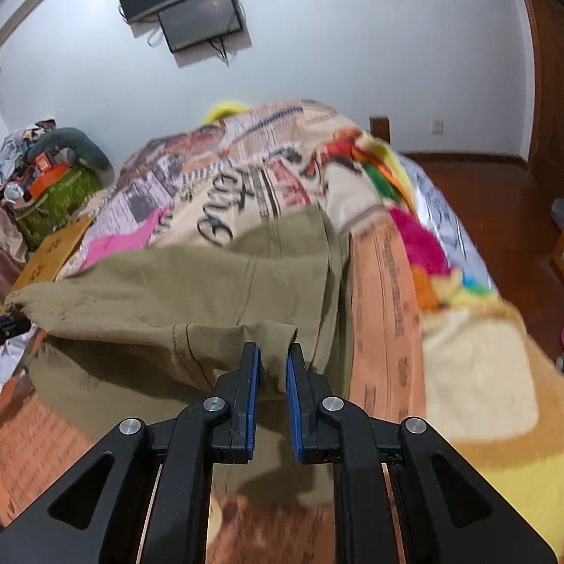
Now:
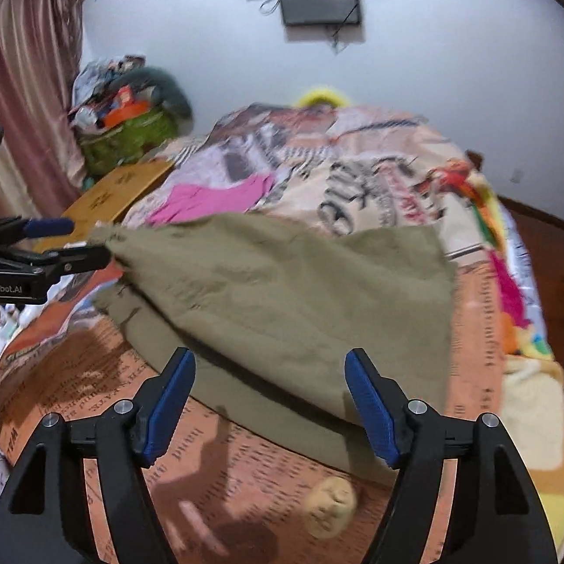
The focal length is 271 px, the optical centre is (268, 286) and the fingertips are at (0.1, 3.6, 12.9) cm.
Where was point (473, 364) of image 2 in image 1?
[381, 337]
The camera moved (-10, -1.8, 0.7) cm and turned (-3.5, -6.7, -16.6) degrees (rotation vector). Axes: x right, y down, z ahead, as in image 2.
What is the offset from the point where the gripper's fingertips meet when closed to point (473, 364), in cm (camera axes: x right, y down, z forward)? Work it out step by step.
Match in image 1: (381, 337)
Lens distortion: too large to triangulate
Estimated depth ~ 21.3 cm
Right of the camera ~ 21.4 cm
Down from the camera ~ 8.2 cm
Offset = (right, down, depth) - fingertips = (21.4, 8.2, 21.3) - (0.1, 3.6, 12.9) = (21.3, 4.6, 8.4) cm
Is that point where the fingertips would close? no
